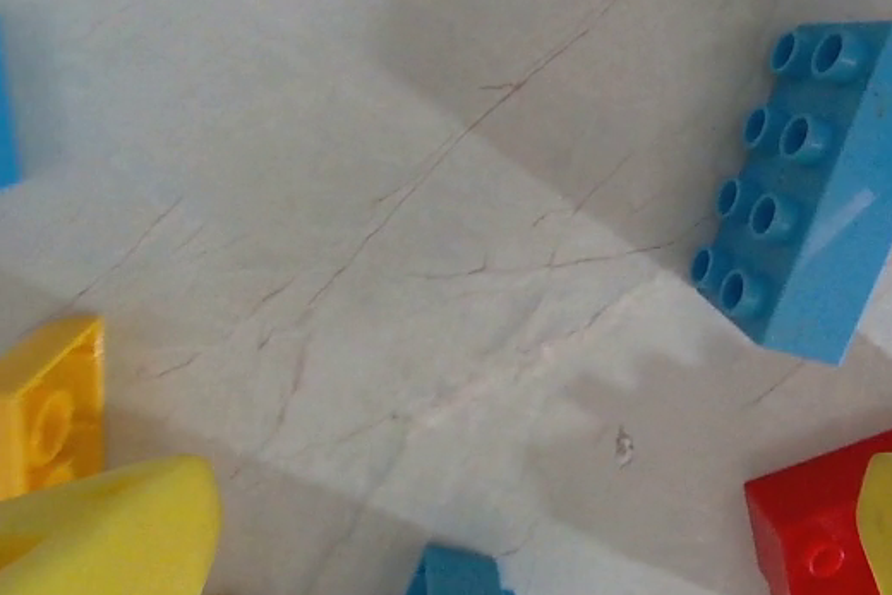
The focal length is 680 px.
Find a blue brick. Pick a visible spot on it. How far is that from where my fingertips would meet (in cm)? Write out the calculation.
Where the fingertips would meet: at (539, 490), depth ≈ 9.3 cm
Blue brick: at (836, 189), depth ≈ 12.2 cm
Ahead = object depth - fingertip depth = 12.2 - 9.3 = 2.9 cm
Right of the fingertips ≈ 5.4 cm
Down from the fingertips ≈ -4.4 cm
Straight-line distance = √(ahead² + right² + down²) = √(2.9² + 5.4² + (-4.4)²) = 7.5 cm
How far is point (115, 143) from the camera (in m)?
0.127
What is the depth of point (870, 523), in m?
0.091
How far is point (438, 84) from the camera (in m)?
0.135
